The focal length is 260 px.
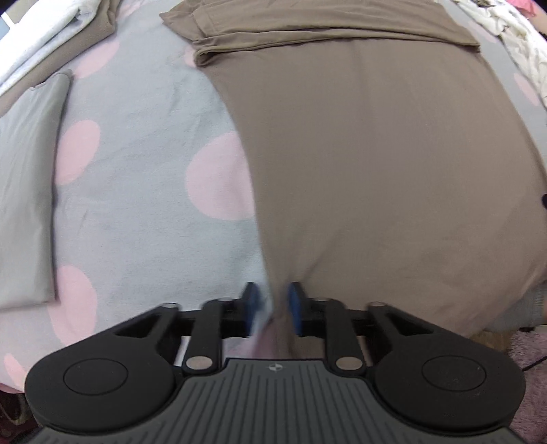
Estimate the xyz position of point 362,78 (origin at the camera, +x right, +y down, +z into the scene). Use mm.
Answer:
(80, -136, 193)

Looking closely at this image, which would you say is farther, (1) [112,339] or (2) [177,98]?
(2) [177,98]

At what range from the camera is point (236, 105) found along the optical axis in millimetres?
188

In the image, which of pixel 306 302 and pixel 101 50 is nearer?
pixel 306 302

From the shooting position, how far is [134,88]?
0.201m

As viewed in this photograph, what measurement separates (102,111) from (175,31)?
123mm

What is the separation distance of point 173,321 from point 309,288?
98mm

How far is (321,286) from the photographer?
16.1cm

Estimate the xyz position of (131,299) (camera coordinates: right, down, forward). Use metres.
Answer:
(-0.104, 0.052, 0.161)

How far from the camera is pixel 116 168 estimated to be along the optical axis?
0.600 ft

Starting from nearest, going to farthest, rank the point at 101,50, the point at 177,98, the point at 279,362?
the point at 279,362, the point at 177,98, the point at 101,50

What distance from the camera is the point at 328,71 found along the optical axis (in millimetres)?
193

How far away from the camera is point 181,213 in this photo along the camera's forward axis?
0.570ft

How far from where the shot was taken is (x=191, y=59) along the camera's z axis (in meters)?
0.206

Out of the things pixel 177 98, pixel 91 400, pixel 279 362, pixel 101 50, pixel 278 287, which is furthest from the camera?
pixel 101 50

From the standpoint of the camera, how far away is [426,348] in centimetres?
5.8

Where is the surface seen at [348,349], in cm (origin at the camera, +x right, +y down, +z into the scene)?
(2.1, 3.5, 6.5)

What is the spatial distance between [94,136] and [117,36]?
0.192m

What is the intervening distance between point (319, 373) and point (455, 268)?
0.171 meters

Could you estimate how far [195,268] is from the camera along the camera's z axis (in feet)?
0.544

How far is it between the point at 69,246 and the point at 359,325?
0.743 feet

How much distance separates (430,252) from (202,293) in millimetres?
167

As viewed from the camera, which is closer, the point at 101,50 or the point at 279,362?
the point at 279,362
